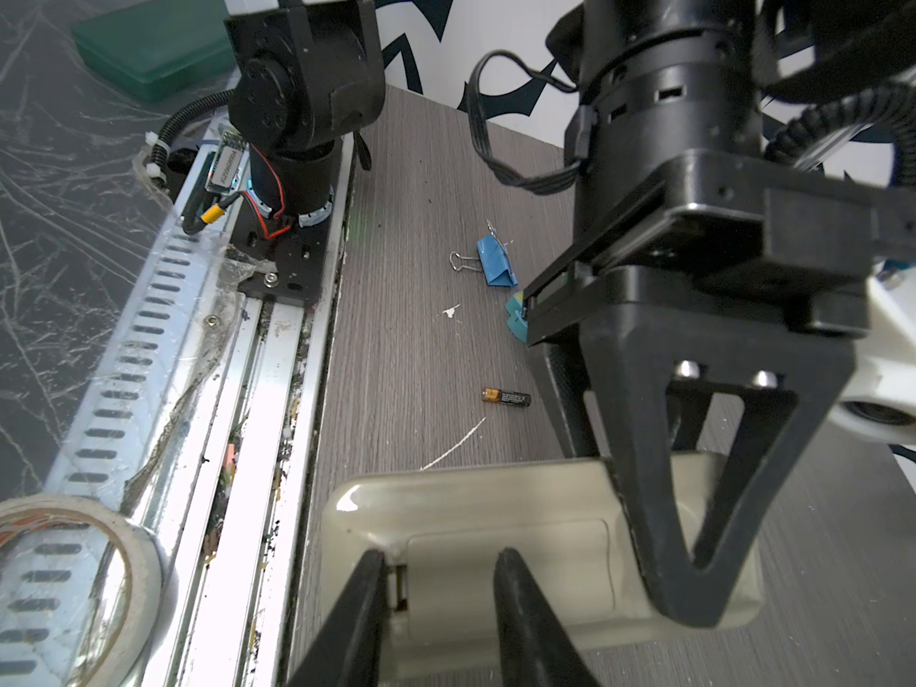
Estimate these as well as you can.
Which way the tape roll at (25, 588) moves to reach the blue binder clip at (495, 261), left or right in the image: right.
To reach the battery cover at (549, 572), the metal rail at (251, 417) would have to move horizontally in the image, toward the right.
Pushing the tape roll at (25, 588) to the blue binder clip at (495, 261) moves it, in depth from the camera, farther
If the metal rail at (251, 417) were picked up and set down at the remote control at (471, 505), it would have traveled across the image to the right.
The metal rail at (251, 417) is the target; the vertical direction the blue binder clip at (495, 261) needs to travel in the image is down.
